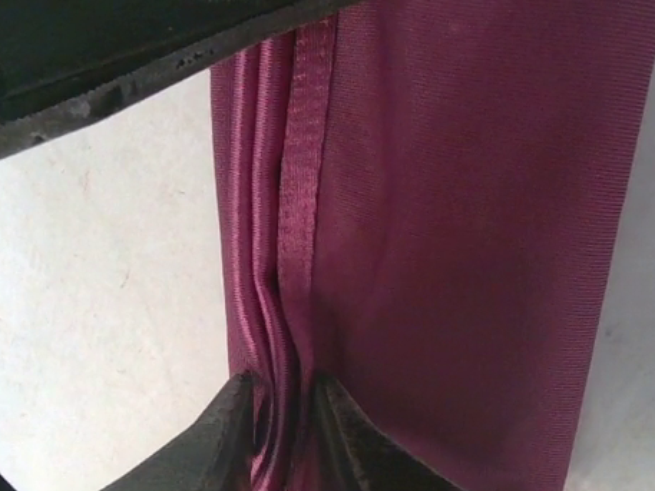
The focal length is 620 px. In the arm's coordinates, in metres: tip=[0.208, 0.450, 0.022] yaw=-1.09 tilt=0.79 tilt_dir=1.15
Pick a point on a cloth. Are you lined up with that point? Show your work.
Cloth: at (426, 123)
Spot straight below the gripper: (283, 387)
Gap right in the picture ≈ 0.031 m
Gap up in the picture ≈ 0.061 m
Picture right, in the arm's axes = (cos(yaw), sin(yaw)) = (cos(-1.09), sin(-1.09)) = (0.462, -0.887)
Picture up, in the arm's axes = (-sin(yaw), cos(yaw)) = (0.887, 0.462)
Move = gap right * picture right + gap up * picture up = 0.031 * (0.462, -0.887) + 0.061 * (0.887, 0.462) = (0.068, 0.001) m
Goal = tip + move = (0.208, 0.450) + (0.068, 0.001) = (0.276, 0.451) m
Distance to move = sqrt(0.068^2 + 0.001^2) = 0.068 m
Lined up (within 0.02 m)? 0.068 >= 0.02, so no
